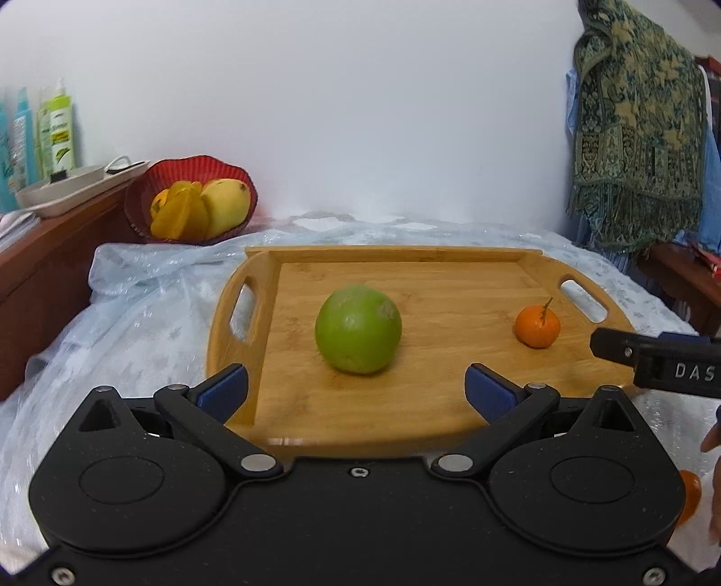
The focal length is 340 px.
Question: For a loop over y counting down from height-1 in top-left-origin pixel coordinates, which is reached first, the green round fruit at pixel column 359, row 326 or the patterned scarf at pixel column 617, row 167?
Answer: the green round fruit

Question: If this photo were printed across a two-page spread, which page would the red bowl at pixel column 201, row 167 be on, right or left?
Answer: left

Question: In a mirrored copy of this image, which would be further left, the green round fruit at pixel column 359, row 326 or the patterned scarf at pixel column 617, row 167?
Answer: the patterned scarf

